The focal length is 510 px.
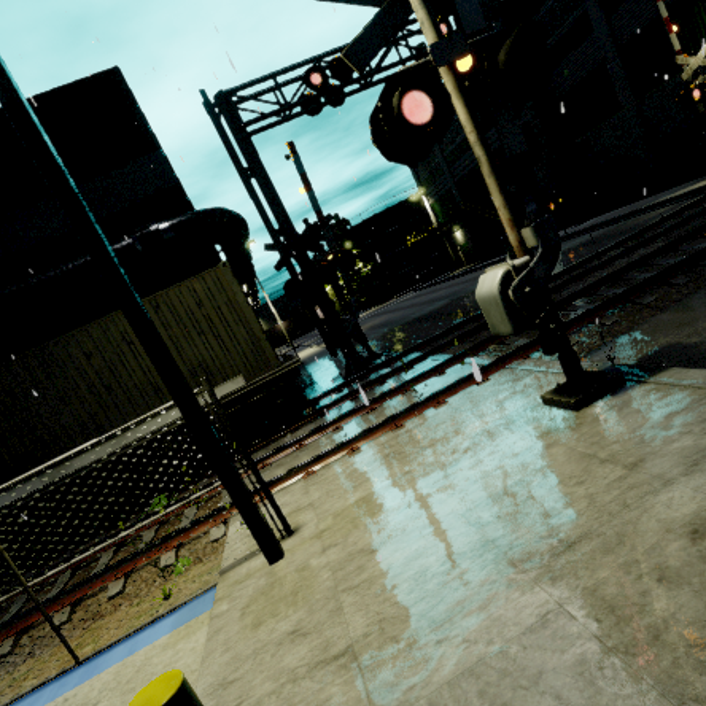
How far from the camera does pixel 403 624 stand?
11.1 feet

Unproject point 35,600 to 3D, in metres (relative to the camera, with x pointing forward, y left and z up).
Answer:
(5.49, 3.31, -2.62)

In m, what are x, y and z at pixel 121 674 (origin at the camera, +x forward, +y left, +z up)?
(4.91, 2.21, -3.11)

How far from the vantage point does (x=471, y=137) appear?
17.6ft

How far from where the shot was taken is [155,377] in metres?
11.7

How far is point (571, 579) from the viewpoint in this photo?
2968mm

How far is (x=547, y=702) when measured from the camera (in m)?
2.28

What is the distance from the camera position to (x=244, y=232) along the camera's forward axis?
55.3 ft

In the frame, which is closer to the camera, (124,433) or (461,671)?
(461,671)

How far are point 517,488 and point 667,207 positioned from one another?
23025 millimetres

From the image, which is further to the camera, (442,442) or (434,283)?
(434,283)

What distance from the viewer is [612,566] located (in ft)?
9.50

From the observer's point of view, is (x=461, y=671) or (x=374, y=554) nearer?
(x=461, y=671)

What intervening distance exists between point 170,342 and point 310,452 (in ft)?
14.8

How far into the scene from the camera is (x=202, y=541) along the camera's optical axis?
24.7ft

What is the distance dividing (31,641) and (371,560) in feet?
18.4

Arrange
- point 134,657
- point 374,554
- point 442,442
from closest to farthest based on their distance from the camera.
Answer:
point 374,554, point 134,657, point 442,442

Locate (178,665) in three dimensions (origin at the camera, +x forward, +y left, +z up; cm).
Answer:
(455, 155, -282)

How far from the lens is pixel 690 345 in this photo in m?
6.19

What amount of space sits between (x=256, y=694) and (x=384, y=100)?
5.08 metres

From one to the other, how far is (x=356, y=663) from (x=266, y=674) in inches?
31.7

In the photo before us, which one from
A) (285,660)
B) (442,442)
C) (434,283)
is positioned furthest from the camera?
(434,283)

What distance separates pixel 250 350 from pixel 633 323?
26.2ft
